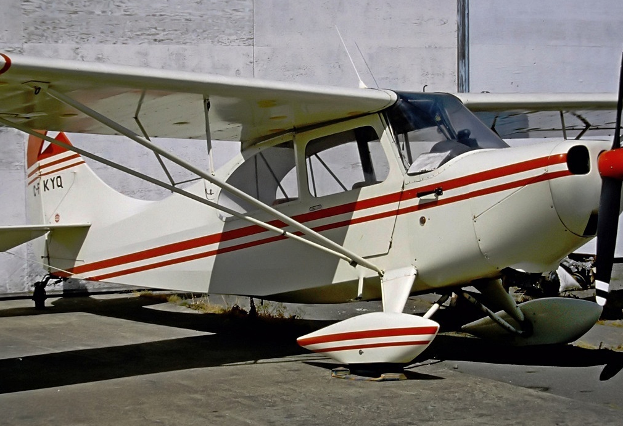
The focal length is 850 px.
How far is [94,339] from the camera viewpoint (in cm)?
911

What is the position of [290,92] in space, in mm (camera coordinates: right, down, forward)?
(-180, -1018, 7142)

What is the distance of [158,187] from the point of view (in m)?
14.1

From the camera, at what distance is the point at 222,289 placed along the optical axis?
8.76 metres

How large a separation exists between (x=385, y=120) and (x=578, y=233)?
1.98 meters

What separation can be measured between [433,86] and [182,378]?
9.38m

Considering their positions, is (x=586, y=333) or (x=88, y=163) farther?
(x=88, y=163)

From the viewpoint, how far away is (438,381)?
20.9ft

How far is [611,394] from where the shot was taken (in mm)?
5808

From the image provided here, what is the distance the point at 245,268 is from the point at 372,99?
2.32 metres

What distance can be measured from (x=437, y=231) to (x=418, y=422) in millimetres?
2219

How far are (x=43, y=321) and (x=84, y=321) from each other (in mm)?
538

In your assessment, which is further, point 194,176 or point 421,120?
point 194,176

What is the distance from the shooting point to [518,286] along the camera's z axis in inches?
447

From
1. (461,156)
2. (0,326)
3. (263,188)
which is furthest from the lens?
(0,326)

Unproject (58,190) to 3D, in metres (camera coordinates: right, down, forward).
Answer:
(-3.39, -0.30, 11.29)

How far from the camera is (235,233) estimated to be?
28.2ft

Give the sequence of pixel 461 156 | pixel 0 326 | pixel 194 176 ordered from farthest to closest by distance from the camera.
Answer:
pixel 194 176 → pixel 0 326 → pixel 461 156

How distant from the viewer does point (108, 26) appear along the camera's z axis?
13.5 metres

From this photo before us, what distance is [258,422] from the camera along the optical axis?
517 centimetres

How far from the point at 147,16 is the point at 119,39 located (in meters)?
0.59

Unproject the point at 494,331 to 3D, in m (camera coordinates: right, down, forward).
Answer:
(1.70, 1.10, 7.90)
